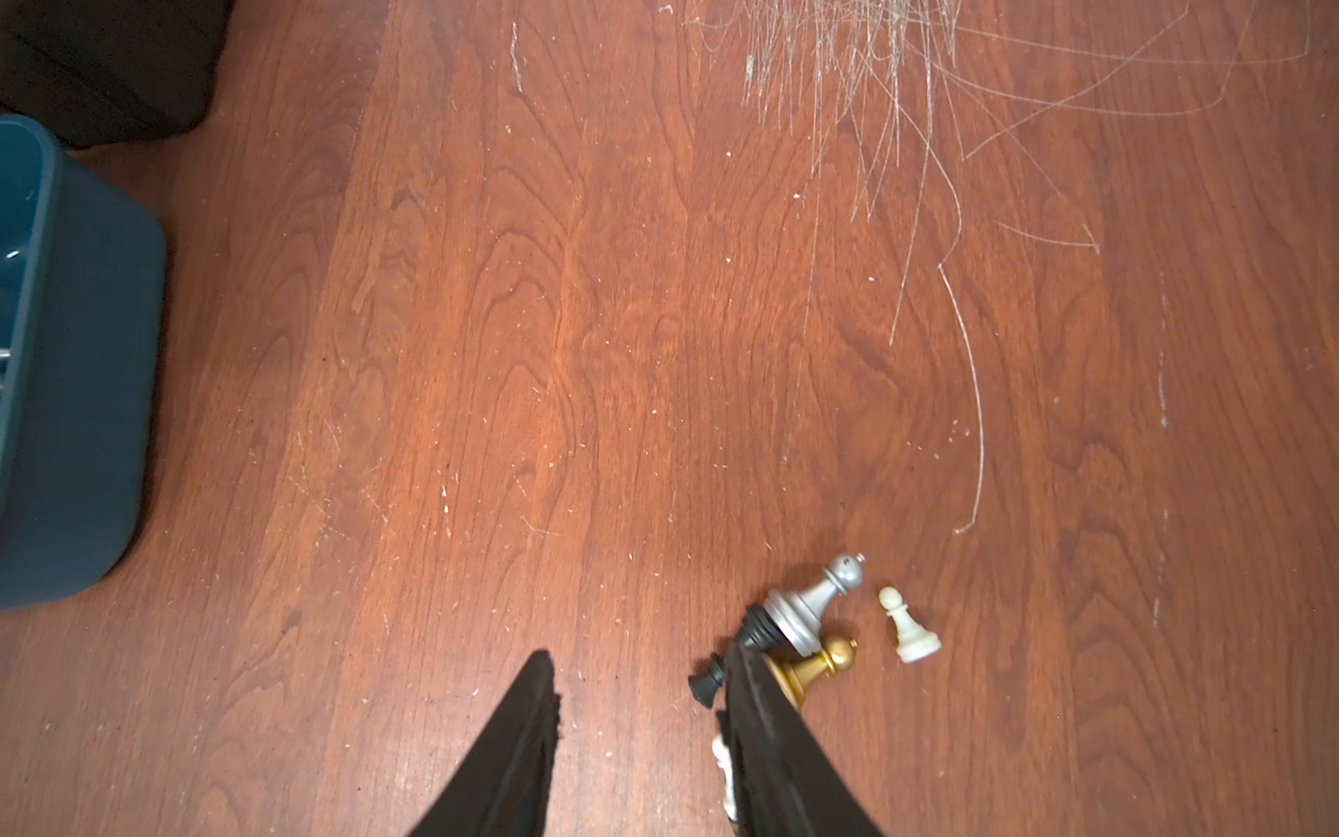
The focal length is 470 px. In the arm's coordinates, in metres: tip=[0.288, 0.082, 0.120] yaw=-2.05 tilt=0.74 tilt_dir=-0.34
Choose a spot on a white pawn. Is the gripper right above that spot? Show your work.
White pawn: at (918, 643)
Spot straight below the gripper: (683, 611)
Gap right in the picture ≈ 0.088 m
Gap up in the picture ≈ -0.007 m
Picture right, in the arm's axes = (cos(yaw), sin(yaw)) = (cos(-2.05), sin(-2.05)) = (-0.461, -0.887)
Picture up, in the arm's axes = (-sin(yaw), cos(yaw)) = (0.887, -0.461)
Move = gap right × picture right + gap up × picture up = 0.088 × (-0.461, -0.887) + (-0.007) × (0.887, -0.461) = (-0.047, -0.075) m
New position = tip + move = (0.288, 0.082) + (-0.047, -0.075) = (0.241, 0.007) m
Length of the move = √((-0.047)² + (-0.075)²) = 0.089 m
Lined up (within 0.02 m)? 0.089 ≥ 0.02, so no
